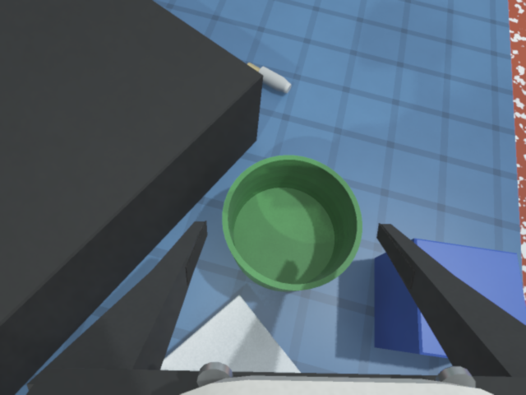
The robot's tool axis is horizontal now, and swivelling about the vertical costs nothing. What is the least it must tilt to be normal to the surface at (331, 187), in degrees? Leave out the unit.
4
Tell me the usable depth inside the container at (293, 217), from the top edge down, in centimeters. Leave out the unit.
3.0
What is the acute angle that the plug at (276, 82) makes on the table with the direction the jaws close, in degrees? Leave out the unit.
31
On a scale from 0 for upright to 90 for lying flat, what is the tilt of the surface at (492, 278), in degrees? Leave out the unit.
90
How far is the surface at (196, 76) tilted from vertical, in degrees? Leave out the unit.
90
